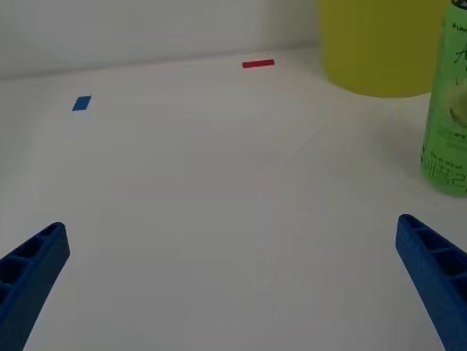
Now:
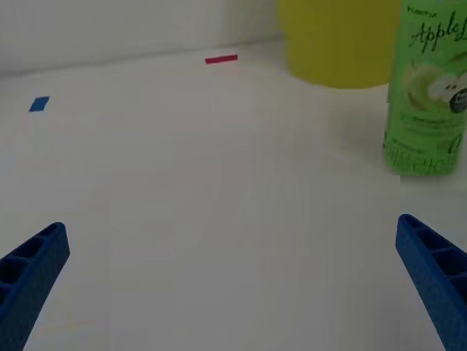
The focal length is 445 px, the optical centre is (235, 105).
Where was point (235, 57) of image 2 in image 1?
[272, 61]
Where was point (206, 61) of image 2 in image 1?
[243, 65]
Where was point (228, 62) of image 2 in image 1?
[265, 67]
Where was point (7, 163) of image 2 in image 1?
[52, 160]
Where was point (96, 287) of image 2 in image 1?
[137, 285]
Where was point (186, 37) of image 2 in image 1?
[223, 41]
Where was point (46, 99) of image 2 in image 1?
[89, 98]
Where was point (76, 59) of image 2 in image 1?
[117, 59]
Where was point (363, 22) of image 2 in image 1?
[404, 32]
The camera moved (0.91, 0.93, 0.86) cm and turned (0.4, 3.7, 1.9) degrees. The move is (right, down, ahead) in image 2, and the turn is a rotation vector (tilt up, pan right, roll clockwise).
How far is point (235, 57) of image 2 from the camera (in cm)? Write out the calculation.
In image 1: (272, 61)
Lens distortion: small
With the camera's turn undone = (272, 61) rotated by (-0.4, -3.7, -1.9) degrees = (242, 64)
Parallax in x = 242 - 235 = 7 px, too small to triangulate
Depth ≈ 63.6 cm
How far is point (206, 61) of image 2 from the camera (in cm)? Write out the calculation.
In image 1: (243, 65)
Lens distortion: small
With the camera's turn undone = (243, 65) rotated by (-0.4, -3.7, -1.9) degrees = (213, 68)
Parallax in x = 213 - 206 = 7 px, too small to triangulate
Depth ≈ 63.3 cm
